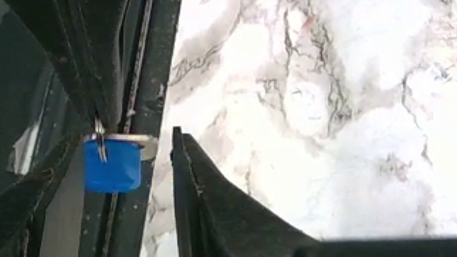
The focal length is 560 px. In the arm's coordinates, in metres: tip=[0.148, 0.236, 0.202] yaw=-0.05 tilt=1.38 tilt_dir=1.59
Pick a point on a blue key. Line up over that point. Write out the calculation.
Blue key: at (112, 166)
Going straight down, the gripper lands at: (127, 146)
Offset right in the picture ≈ -0.012 m
Offset up in the picture ≈ 0.002 m
Picture right, in the arm's axes = (cos(yaw), sin(yaw)) = (cos(-0.05), sin(-0.05)) = (0.999, -0.050)
Picture up, in the arm's axes = (-sin(yaw), cos(yaw)) = (0.050, 0.999)
Move = offset right * picture right + offset up * picture up = -0.012 * (0.999, -0.050) + 0.002 * (0.050, 0.999) = (-0.012, 0.003) m
Target = tip + move = (0.148, 0.236) + (-0.012, 0.003) = (0.136, 0.239) m
Distance to move = sqrt((-0.012)^2 + 0.003^2) = 0.012 m
Lined up to begin with (within 0.02 m)? 0.012 < 0.02, so yes
